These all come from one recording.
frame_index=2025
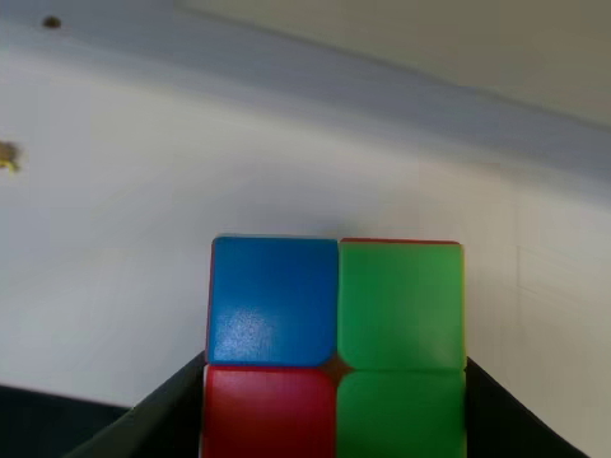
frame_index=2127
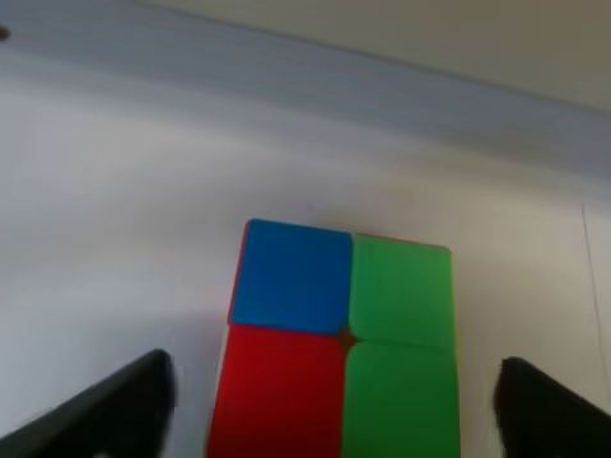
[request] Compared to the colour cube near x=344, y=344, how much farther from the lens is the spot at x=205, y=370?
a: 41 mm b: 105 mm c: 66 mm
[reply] a
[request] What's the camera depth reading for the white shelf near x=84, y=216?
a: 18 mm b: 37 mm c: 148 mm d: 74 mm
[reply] c
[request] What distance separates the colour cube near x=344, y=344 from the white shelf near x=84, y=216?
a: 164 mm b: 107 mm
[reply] b
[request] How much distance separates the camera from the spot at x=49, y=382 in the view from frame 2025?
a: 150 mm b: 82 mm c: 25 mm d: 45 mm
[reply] a
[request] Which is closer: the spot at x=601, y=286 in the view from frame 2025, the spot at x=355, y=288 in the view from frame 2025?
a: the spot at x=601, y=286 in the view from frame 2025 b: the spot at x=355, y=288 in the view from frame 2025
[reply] b
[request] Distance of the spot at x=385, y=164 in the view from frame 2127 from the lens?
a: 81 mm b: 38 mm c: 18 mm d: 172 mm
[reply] d
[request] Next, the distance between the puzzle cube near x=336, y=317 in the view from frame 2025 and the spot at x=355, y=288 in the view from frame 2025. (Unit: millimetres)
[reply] 7 mm
